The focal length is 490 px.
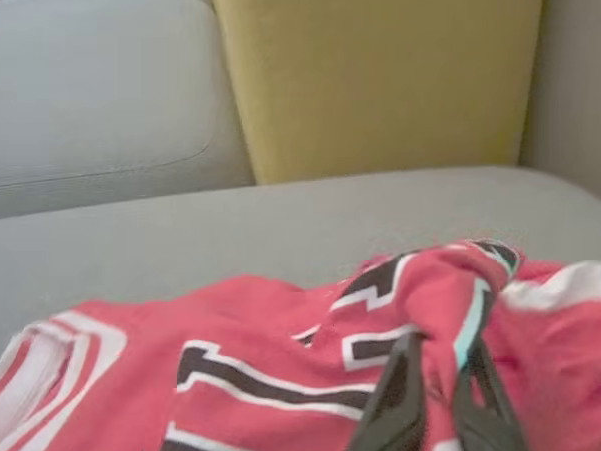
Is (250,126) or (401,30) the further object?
(250,126)

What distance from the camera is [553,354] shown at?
0.533 feet

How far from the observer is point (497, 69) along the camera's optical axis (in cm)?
50.5

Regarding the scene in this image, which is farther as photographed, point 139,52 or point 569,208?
point 139,52

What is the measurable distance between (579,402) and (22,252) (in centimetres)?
34.1

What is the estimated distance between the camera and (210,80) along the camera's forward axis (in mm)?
832

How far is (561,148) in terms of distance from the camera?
1.655 feet

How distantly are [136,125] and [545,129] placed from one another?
0.46 m

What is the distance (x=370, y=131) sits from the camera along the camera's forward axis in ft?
1.71

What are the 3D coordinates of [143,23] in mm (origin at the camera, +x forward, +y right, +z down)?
(1096, -280, -372)

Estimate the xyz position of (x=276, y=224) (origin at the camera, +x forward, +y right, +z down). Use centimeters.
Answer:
(36.9, -1.6, 0.0)

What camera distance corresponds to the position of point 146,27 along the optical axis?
106.8cm

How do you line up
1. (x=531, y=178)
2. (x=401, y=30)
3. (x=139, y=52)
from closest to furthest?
1. (x=531, y=178)
2. (x=401, y=30)
3. (x=139, y=52)

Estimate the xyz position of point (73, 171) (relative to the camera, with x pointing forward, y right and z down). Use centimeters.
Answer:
(58.0, -22.0, -4.9)

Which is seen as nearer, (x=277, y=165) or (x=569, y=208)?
(x=569, y=208)

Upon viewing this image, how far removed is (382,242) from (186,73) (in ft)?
1.90

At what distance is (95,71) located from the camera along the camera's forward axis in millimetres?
797

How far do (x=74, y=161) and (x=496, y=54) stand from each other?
1.449 feet

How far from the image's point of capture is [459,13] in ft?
1.56

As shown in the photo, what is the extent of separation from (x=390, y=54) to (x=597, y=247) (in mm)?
272

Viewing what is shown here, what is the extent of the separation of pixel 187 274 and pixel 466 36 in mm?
352

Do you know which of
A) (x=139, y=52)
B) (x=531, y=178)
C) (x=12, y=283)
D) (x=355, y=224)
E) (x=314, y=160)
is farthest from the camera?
(x=139, y=52)

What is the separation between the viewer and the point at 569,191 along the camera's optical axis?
1.328 feet
